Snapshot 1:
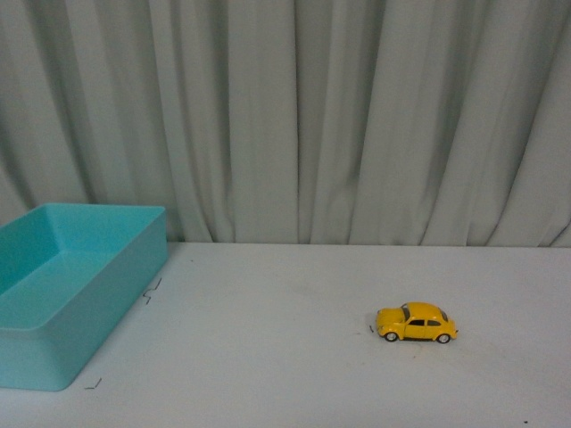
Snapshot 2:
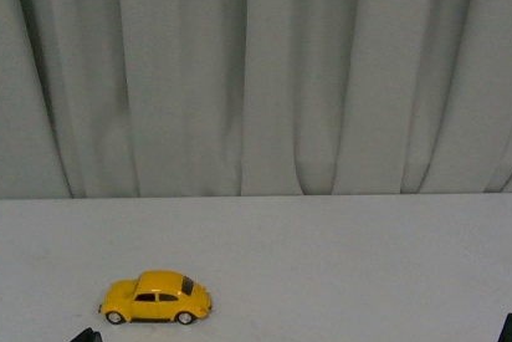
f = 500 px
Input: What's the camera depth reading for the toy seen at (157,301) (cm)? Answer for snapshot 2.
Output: 45.3
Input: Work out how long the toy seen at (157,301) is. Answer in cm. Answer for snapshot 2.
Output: 10.0
